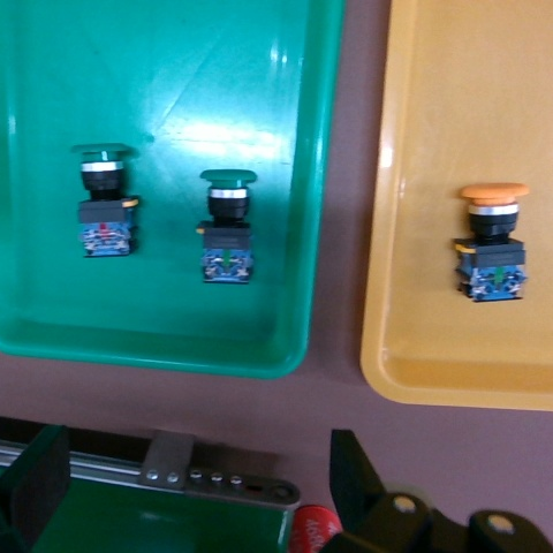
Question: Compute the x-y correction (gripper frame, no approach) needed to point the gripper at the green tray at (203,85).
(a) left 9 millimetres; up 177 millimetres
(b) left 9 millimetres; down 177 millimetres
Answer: a

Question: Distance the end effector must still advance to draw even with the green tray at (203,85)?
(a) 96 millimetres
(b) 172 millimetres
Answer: b

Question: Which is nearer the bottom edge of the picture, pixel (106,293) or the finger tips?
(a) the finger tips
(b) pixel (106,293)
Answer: a

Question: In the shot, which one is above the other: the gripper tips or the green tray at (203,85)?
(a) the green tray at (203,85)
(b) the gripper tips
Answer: a

